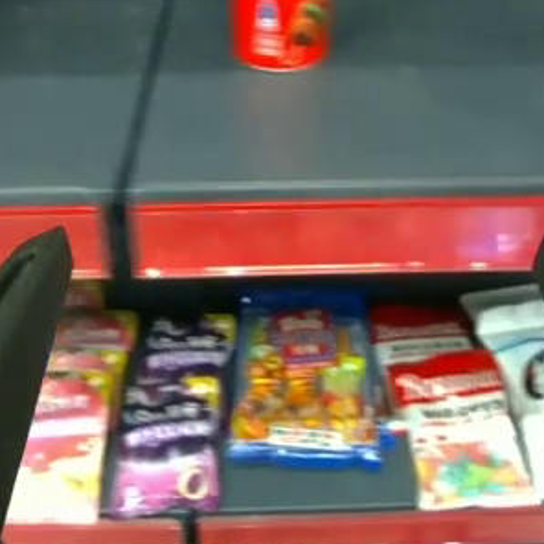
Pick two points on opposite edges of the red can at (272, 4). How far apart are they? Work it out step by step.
Real size ≈ 6.5 cm
Edges: (232, 4), (329, 4)
Size in the image = 329 - 232 = 97 px
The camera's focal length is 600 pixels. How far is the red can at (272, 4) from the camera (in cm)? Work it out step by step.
Depth = focal length * real size / size in the image = 600 * 6.5 / 97 = 40.2 cm
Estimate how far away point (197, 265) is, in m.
0.319
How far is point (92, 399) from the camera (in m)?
0.666
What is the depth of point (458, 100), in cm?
38.0
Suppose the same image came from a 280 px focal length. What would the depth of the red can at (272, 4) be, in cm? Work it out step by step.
Depth = focal length * real size / size in the image = 280 * 6.5 / 97 = 18.8 cm
